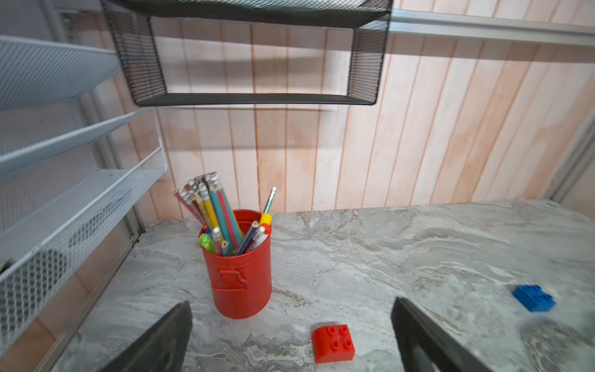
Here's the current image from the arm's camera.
<question>Using depth, how far is the spot at (167, 139) from the spot at (445, 285)? Roughly is fine. Reply in plain English.</question>
<answer>Approximately 0.55 meters.</answer>
<question>please estimate depth for the spot at (392, 40)
Roughly is fine. Reply in plain English.</question>
<answer>Maybe 0.39 meters.</answer>
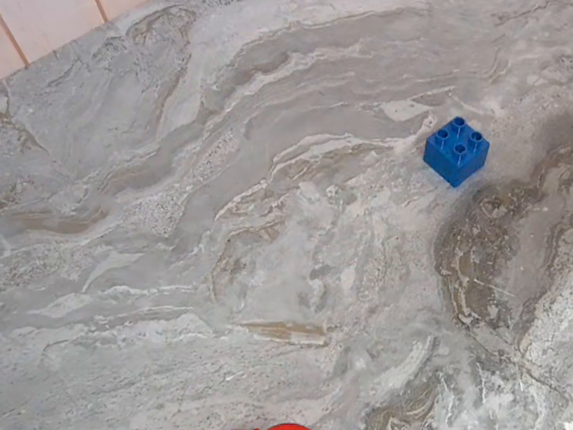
<question>Using depth, how far is the spot at (306, 198) from the spot at (548, 302)? Roughly is fine. Reply in plain English.</question>
<answer>Approximately 0.17 meters.</answer>
<question>please estimate depth for the spot at (431, 180)
Roughly is fine. Reply in plain English.</question>
<answer>Maybe 0.38 meters.</answer>
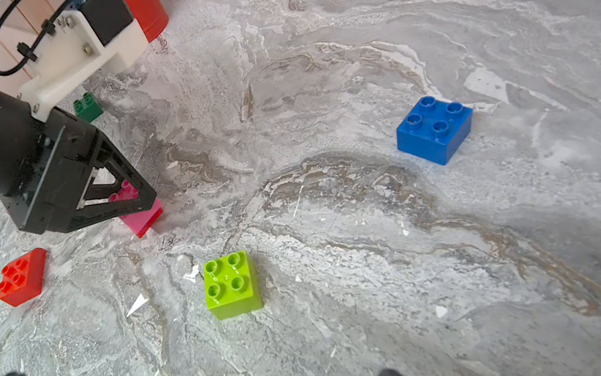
<question>Using depth, how far is the spot at (591, 131) from the spot at (219, 91)? Roughly is fine. Reply in plain English.</question>
<answer>Approximately 0.29 meters.</answer>
<question>please estimate depth for the spot at (591, 131)
Roughly is fine. Reply in plain English.</question>
<answer>Maybe 0.26 meters.</answer>
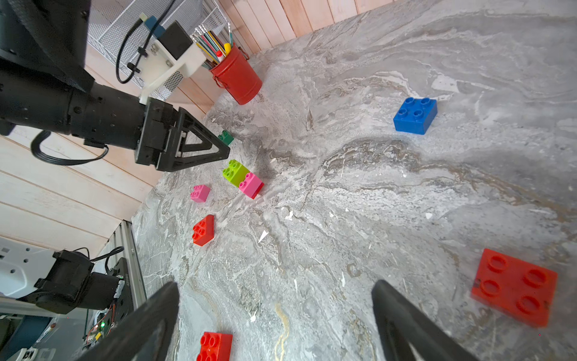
<question>Using depth, how far is the spot at (41, 298) from the spot at (339, 68)? Roughly is fine. Reply in plain English.</question>
<answer>Approximately 0.66 meters.</answer>
<question>please estimate depth for the spot at (136, 174)
Roughly is fine. Reply in plain English.</question>
<answer>Maybe 0.68 meters.</answer>
